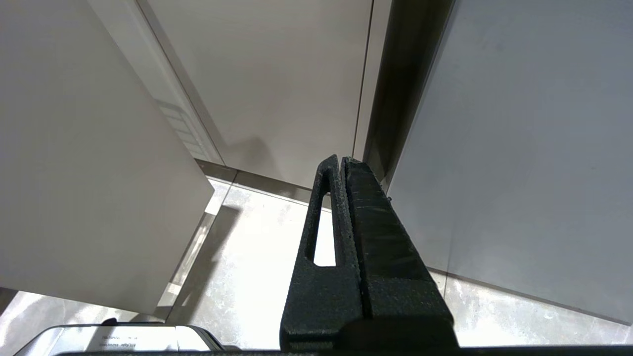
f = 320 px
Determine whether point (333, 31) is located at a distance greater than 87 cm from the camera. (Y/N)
N
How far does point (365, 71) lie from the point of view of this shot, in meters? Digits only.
0.400
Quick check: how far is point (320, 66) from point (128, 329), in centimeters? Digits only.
49.8
